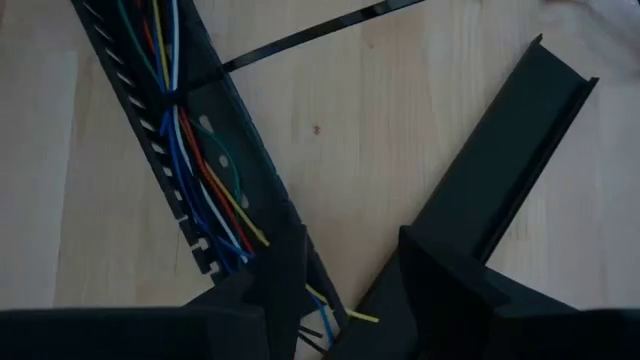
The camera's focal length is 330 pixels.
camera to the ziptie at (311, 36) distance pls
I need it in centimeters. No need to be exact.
Roughly 21cm from the viewpoint.
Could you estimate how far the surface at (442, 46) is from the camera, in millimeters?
Close to 220mm.
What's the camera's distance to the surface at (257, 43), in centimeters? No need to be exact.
Somewhere near 21cm.
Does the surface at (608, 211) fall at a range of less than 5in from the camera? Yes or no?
No
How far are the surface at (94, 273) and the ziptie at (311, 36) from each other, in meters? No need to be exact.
About 0.20m, straight-line.
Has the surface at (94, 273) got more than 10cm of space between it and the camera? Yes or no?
Yes
